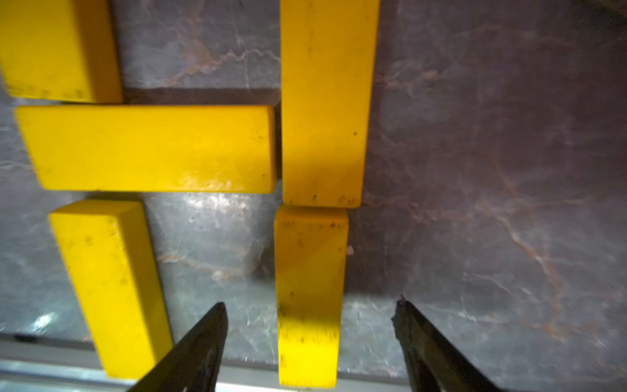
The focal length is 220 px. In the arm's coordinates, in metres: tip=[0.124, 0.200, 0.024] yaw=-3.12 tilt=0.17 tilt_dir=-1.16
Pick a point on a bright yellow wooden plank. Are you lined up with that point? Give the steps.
Bright yellow wooden plank: pixel (310, 265)
Spot straight below the gripper: (312, 309)
Gap right in the image ≈ -0.001 m
Gap up in the image ≈ 0.022 m
Image right, in the arm's axes = (cos(yaw), sin(yaw)) = (cos(-3.12), sin(-3.12)) = (-1.000, -0.022)
Image up, in the arm's axes = (-sin(yaw), cos(yaw)) = (0.022, -1.000)
Move = gap right × image right + gap up × image up = -0.001 × (-1.000, -0.022) + 0.022 × (0.022, -1.000) = (0.001, -0.022) m
Target = tip + move = (0.124, 0.200) + (0.001, -0.022) = (0.125, 0.178) m
Distance to move = √(0.001² + (-0.022)²) = 0.022 m
Lined up (within 0.02 m)? 0.022 ≥ 0.02, so no
